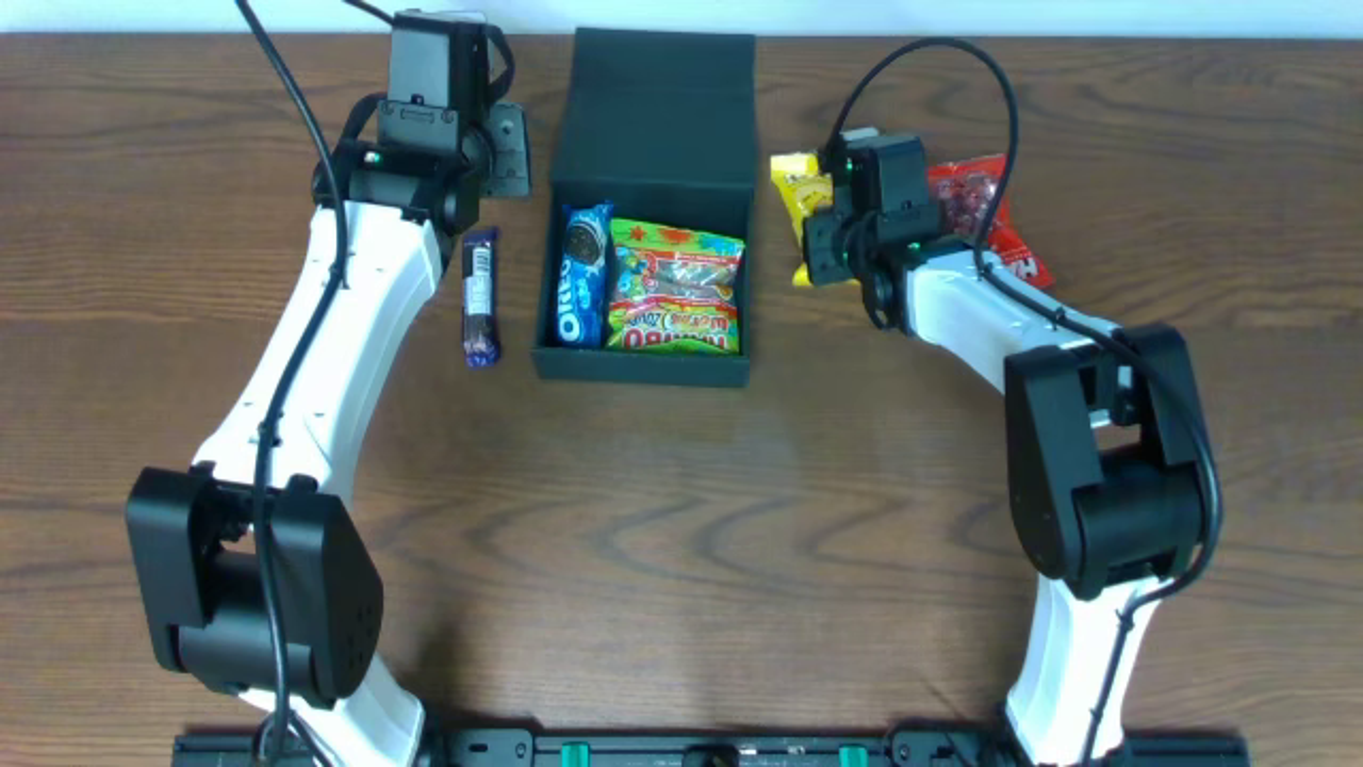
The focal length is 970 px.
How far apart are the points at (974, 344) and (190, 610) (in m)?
0.471
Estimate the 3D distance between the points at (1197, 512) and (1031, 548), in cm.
8.7
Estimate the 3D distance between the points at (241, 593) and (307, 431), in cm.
8.7
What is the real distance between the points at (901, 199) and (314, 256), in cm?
43.9
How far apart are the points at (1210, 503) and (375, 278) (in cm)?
45.8
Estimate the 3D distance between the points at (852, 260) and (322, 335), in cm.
48.2
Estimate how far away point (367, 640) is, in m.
0.505
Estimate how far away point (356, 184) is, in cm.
54.8
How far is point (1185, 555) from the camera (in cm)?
53.1
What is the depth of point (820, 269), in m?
0.887
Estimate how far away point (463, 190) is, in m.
0.578
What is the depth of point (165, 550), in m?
0.435
